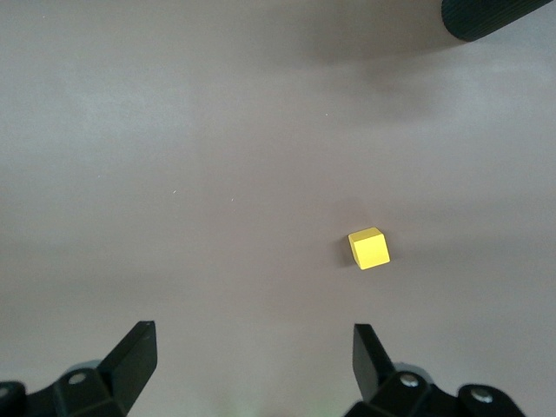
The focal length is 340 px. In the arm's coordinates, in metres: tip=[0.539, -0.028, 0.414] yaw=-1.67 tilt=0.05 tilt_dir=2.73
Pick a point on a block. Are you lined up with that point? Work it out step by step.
Block: pixel (368, 249)
Spot straight below the gripper: (275, 203)
Gap right in the picture ~ 0.151 m
Gap up in the picture ~ -0.069 m
Picture right, in the arm's axes = (cos(yaw), sin(yaw)) = (cos(-1.67), sin(-1.67)) = (-0.099, -0.995)
Picture up, in the arm's axes = (-sin(yaw), cos(yaw)) = (0.995, -0.099)
Move = gap right * picture right + gap up * picture up = 0.151 * (-0.099, -0.995) + (-0.069) * (0.995, -0.099) = (-0.084, -0.143) m
Goal = tip + move = (0.539, -0.028) + (-0.084, -0.143) = (0.455, -0.171) m
Length of the move = sqrt((-0.084)**2 + (-0.143)**2) = 0.166 m
Lined up (within 0.02 m)? 0.166 >= 0.02, so no
